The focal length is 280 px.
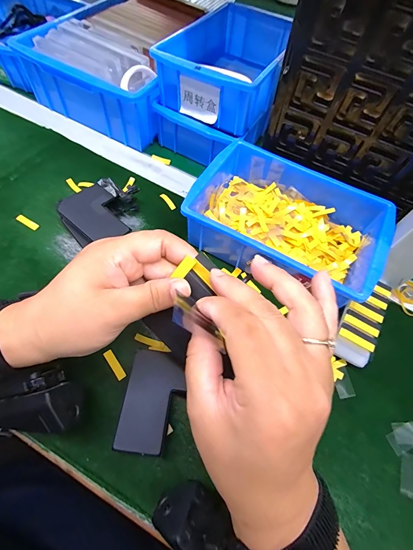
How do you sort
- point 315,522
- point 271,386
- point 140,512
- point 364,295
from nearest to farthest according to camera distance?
point 271,386, point 315,522, point 140,512, point 364,295

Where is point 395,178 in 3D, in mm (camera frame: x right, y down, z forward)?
(198, -101, 296)

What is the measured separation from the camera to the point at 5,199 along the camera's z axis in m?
0.345

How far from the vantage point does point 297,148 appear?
0.322m

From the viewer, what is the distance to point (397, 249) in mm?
269

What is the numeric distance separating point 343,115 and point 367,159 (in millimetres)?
55

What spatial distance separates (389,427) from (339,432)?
0.050m

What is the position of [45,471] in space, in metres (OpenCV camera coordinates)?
(-0.192, 0.235, 0.338)

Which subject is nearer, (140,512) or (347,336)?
(140,512)

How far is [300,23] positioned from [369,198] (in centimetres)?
17.7

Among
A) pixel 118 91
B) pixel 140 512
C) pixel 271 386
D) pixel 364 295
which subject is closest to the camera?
pixel 271 386

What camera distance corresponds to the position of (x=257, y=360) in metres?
0.123

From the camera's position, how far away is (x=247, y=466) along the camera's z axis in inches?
4.90

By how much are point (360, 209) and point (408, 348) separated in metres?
0.160

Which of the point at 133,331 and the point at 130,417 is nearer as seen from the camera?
the point at 130,417

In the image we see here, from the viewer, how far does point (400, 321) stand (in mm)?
312

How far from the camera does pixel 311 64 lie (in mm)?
244

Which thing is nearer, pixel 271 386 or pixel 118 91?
pixel 271 386

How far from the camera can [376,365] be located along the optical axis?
286 mm

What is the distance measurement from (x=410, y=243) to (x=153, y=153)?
0.341m

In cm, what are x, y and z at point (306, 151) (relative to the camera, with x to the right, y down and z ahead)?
(11.4, -14.1, 32.1)

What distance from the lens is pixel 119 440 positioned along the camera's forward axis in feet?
0.692

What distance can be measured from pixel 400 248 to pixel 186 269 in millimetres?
214
